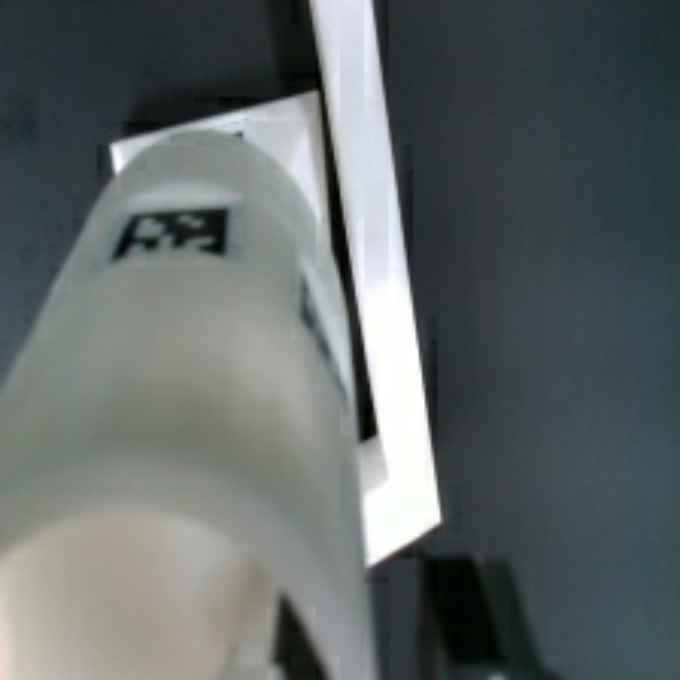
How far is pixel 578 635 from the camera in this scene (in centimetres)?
26.7

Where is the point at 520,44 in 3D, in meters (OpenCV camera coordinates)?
(0.078, -0.072, 0.213)

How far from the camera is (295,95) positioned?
196 millimetres

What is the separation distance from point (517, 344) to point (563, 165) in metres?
0.051

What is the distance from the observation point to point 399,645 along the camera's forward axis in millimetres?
255

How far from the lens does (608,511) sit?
25.7cm

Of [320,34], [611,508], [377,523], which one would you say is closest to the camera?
[320,34]

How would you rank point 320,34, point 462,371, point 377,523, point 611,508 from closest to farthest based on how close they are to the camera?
point 320,34 < point 377,523 < point 462,371 < point 611,508

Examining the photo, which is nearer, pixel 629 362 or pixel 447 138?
pixel 447 138

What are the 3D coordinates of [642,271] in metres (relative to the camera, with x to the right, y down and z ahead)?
(0.147, -0.018, 0.238)

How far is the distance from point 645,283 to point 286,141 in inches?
7.11

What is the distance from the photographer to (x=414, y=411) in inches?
7.91

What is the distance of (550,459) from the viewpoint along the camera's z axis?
24.8 cm

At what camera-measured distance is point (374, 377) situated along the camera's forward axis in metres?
0.197

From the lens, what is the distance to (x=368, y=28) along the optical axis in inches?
6.81

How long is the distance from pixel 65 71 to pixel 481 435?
0.207 meters

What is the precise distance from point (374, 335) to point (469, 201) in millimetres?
63

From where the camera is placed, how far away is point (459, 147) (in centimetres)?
21.7

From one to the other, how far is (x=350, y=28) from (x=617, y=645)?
243 millimetres

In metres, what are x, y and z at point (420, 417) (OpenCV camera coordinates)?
(0.032, 0.020, 0.202)

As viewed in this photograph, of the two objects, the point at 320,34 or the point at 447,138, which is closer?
the point at 320,34
